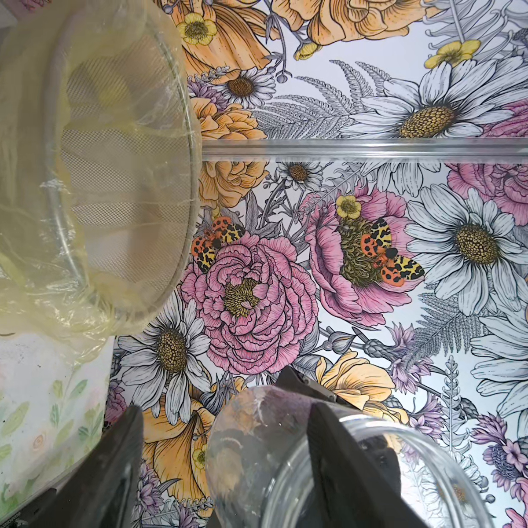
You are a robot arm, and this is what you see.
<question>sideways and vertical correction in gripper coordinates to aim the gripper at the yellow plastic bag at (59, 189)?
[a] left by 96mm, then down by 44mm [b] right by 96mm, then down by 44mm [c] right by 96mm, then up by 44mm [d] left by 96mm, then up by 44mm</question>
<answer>[d]</answer>
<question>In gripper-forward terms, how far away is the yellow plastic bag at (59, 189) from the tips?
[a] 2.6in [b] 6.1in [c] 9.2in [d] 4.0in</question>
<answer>[d]</answer>
